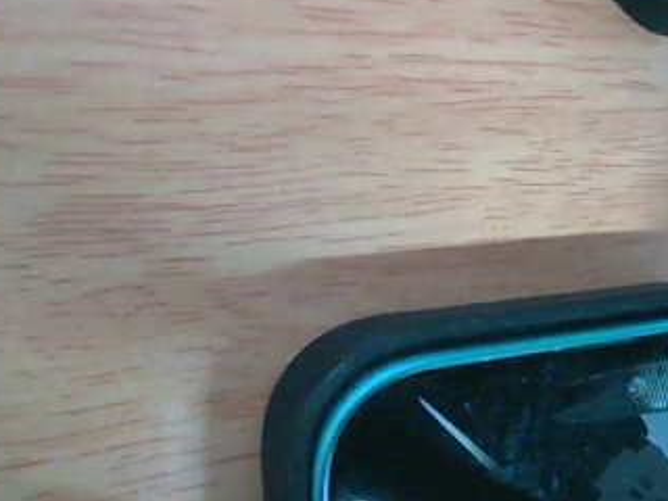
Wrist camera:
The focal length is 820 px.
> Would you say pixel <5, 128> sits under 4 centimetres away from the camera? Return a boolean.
False
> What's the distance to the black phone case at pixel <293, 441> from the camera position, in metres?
Roughly 0.084 metres.
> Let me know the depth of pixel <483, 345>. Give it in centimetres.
That's 8.9 centimetres.
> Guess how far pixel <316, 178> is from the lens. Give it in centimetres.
Depth: 9.2 centimetres.
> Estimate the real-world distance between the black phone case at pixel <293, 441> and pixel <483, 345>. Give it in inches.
Straight line: 0.9 inches.
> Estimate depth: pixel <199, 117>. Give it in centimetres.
Around 8.6 centimetres.
